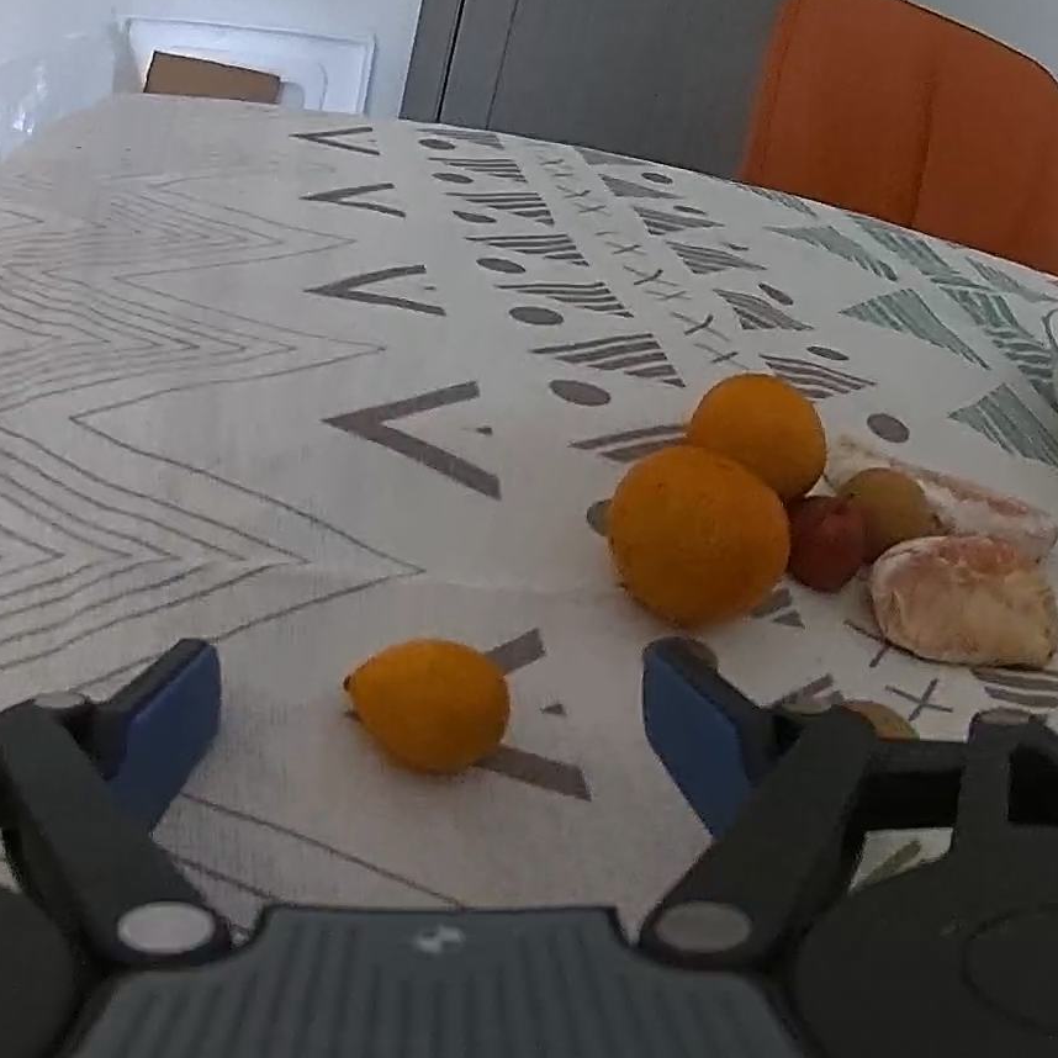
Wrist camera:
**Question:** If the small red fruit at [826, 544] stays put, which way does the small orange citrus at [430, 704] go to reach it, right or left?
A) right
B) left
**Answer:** A

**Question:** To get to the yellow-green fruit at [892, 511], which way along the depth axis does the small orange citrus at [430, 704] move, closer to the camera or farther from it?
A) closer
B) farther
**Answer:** B

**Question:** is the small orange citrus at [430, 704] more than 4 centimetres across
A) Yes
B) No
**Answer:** B

